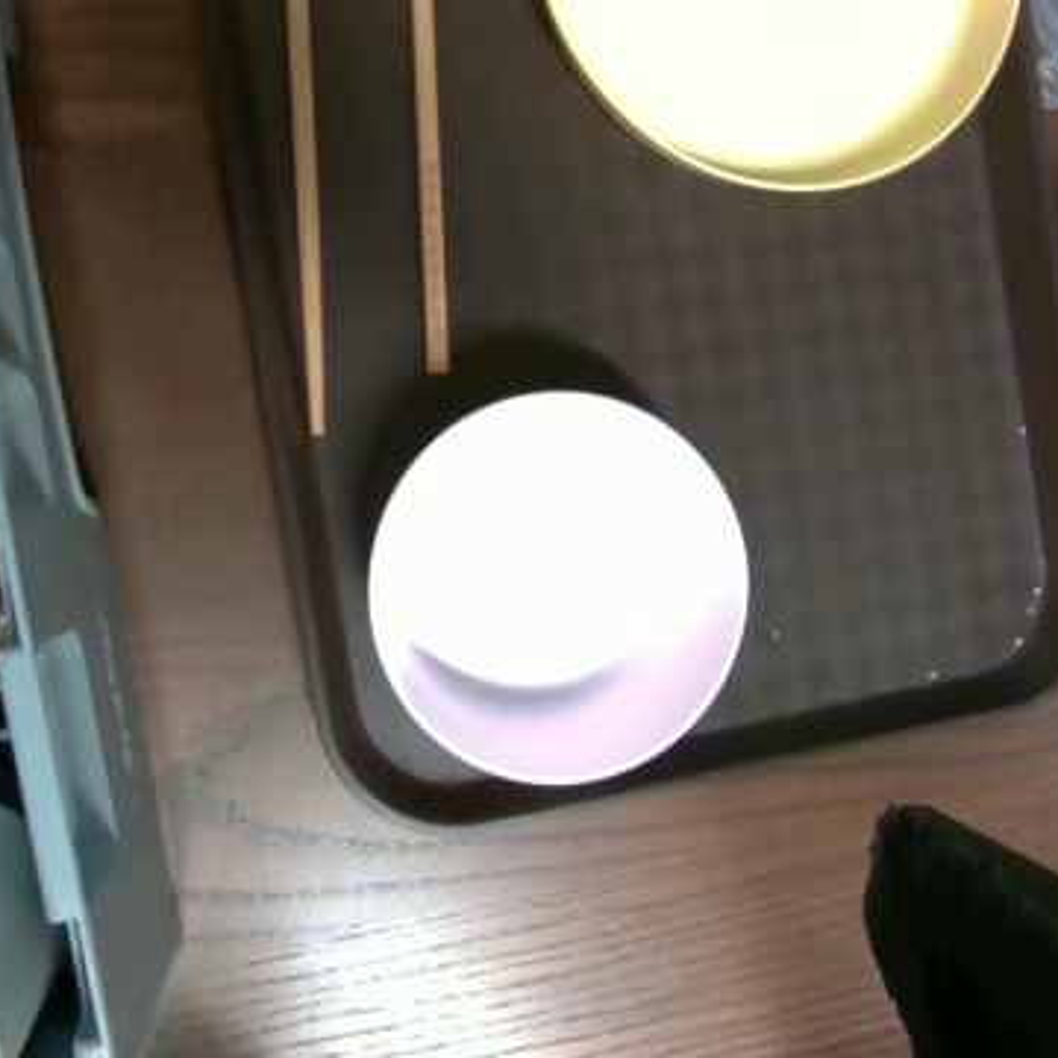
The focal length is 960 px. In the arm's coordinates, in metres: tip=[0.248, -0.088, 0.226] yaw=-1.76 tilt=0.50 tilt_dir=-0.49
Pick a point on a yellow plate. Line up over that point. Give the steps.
Yellow plate: at (792, 92)
Going straight down, the gripper lands at: (287, 644)
Error right in the image ≈ 0.181 m
Error up in the image ≈ 0.203 m
Image right, in the arm's axes = (cos(yaw), sin(yaw)) = (cos(-1.76), sin(-1.76)) = (-0.188, -0.982)
Image up, in the arm's axes = (-sin(yaw), cos(yaw)) = (0.982, -0.188)
Move = error right × image right + error up × image up = 0.181 × (-0.188, -0.982) + 0.203 × (0.982, -0.188) = (0.165, -0.216) m
Goal = tip + move = (0.248, -0.088) + (0.165, -0.216) = (0.413, -0.304) m
Length of the move = √(0.165² + (-0.216)²) = 0.272 m
Lined up to begin with (within 0.02 m)? 0.272 ≥ 0.02, so no
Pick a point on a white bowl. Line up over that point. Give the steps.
White bowl: at (556, 548)
Going straight down, the gripper lands at: (287, 644)
Error right in the image ≈ 0.092 m
Error up in the image ≈ 0.034 m
Image right, in the arm's axes = (cos(yaw), sin(yaw)) = (cos(-1.76), sin(-1.76)) = (-0.188, -0.982)
Image up, in the arm's axes = (-sin(yaw), cos(yaw)) = (0.982, -0.188)
Move = error right × image right + error up × image up = 0.092 × (-0.188, -0.982) + 0.034 × (0.982, -0.188) = (0.016, -0.097) m
Goal = tip + move = (0.248, -0.088) + (0.016, -0.097) = (0.264, -0.185) m
Length of the move = √(0.016² + (-0.097)²) = 0.098 m
Lined up to begin with (within 0.02 m)? 0.098 ≥ 0.02, so no
